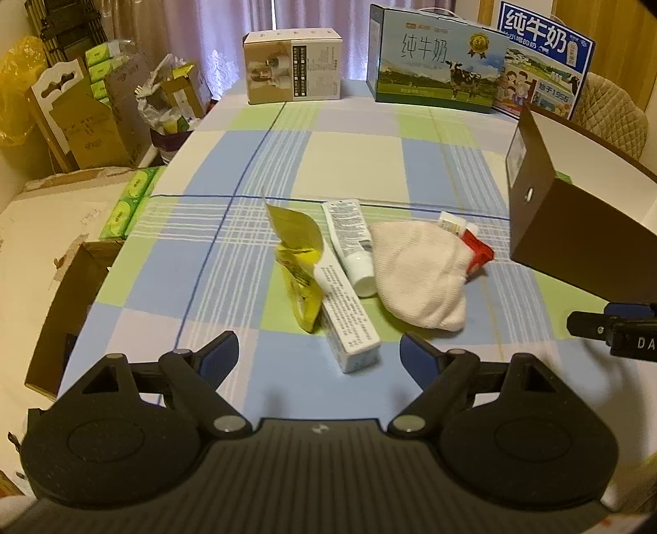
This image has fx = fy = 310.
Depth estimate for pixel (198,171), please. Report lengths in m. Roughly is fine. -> It's 0.41m away.
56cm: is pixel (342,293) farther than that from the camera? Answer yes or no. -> no
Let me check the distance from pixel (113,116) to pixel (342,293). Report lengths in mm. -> I'd say 1051mm.
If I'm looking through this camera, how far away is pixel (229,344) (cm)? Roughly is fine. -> Looks like 13cm.
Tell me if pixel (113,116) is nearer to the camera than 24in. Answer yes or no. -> no
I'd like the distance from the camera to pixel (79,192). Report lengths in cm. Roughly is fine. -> 85cm, roughly.
